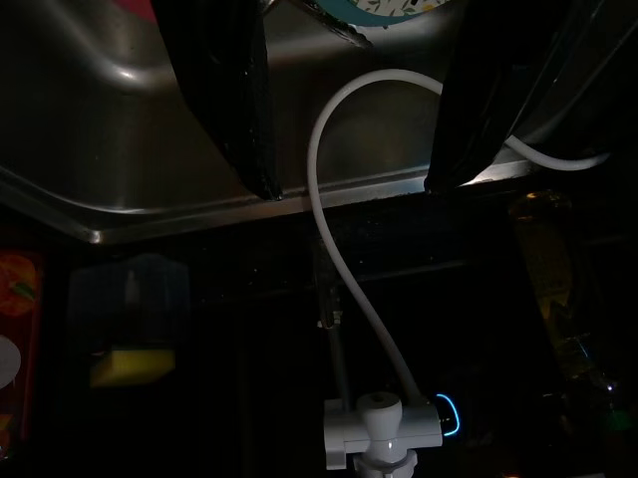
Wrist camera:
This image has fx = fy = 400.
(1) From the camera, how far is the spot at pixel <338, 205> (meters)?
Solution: around 0.464 m
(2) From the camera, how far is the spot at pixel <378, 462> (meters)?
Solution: around 0.274 m
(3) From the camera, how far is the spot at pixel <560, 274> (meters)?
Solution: around 0.465 m
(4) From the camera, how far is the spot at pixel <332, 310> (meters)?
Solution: around 0.448 m
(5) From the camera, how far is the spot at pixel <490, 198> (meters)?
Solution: around 0.487 m
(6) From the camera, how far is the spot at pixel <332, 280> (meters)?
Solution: around 0.445 m
